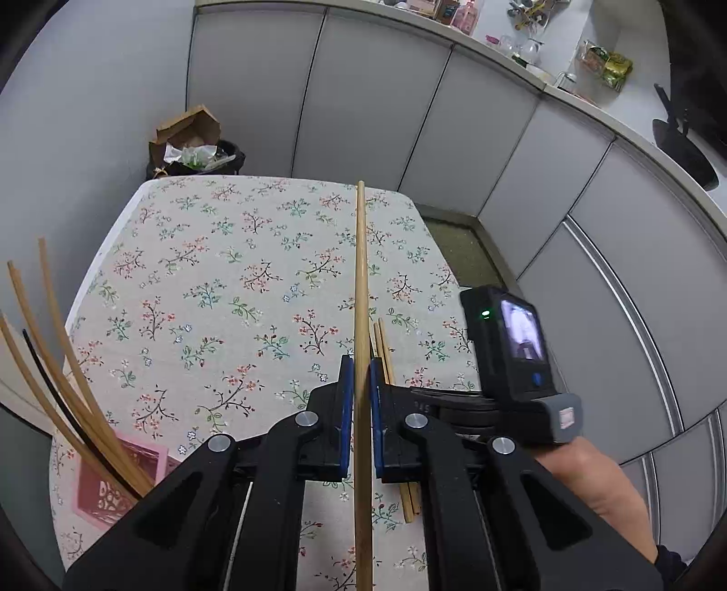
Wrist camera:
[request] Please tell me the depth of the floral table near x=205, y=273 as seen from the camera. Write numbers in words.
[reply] thirty-three centimetres
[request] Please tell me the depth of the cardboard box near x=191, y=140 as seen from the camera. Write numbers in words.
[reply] sixty centimetres
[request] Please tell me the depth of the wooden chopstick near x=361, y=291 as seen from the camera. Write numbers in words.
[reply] fourteen centimetres
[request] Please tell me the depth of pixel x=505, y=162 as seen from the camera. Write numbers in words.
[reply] ninety-three centimetres
